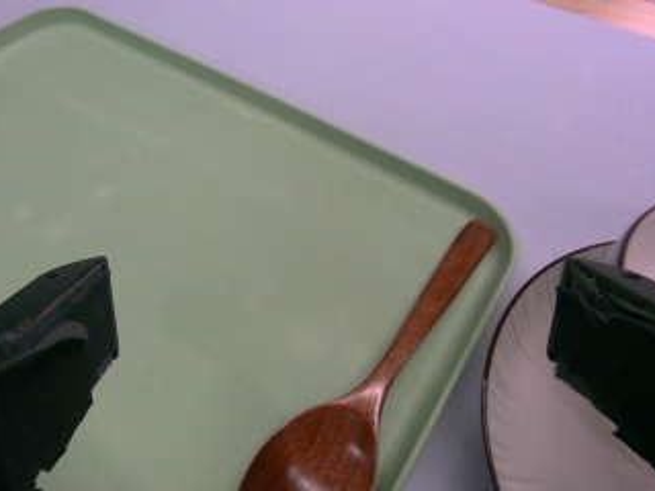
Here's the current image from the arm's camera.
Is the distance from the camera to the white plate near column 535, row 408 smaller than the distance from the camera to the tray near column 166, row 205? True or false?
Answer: True.
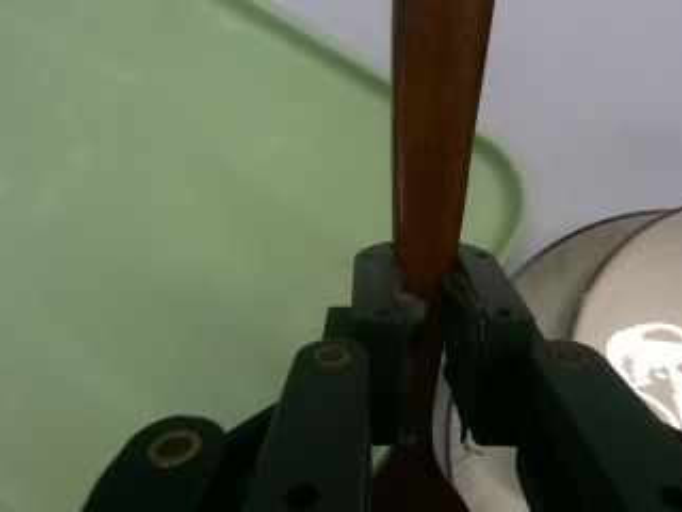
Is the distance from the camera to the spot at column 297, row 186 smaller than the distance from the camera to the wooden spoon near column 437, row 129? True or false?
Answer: False.
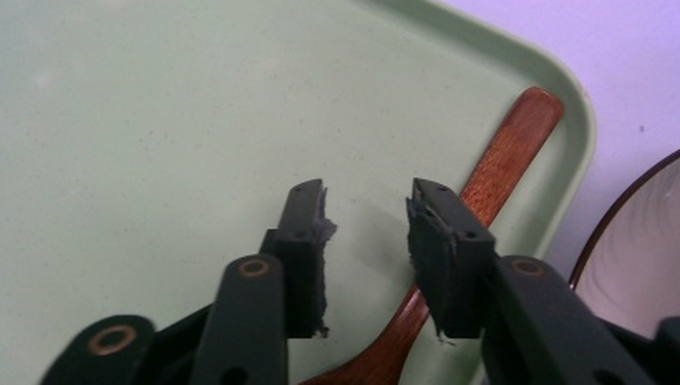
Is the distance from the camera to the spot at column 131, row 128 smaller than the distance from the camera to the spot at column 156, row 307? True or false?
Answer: False.
